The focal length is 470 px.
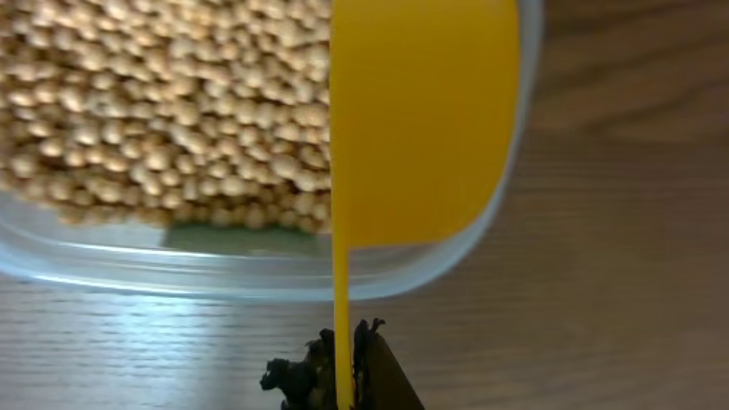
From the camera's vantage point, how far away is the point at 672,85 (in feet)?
0.711

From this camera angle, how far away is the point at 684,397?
0.976 feet

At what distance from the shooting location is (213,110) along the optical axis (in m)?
0.143

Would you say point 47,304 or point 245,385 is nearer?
point 47,304

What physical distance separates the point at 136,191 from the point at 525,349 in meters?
0.214

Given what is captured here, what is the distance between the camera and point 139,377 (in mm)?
228

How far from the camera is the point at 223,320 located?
0.224 meters

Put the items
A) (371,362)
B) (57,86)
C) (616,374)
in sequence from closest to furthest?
(371,362) → (57,86) → (616,374)

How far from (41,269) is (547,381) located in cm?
25.6

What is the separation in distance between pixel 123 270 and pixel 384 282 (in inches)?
2.97

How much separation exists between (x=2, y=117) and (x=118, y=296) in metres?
0.107

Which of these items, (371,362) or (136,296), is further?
(136,296)

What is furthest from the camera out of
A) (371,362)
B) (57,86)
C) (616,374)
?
(616,374)

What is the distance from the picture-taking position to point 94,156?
0.447 feet

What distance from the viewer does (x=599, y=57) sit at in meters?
0.206

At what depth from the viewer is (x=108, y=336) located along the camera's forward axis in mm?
217

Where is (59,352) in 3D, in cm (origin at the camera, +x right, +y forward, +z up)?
(-14.5, 21.5, -7.0)

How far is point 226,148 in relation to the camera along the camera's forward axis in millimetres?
144

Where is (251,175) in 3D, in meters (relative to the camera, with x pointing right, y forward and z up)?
(-0.036, 0.150, 0.009)

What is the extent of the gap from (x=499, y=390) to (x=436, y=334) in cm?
5.8

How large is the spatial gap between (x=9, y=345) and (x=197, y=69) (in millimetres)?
172

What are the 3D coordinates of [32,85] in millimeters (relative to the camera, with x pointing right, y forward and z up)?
(-96, 130, 35)
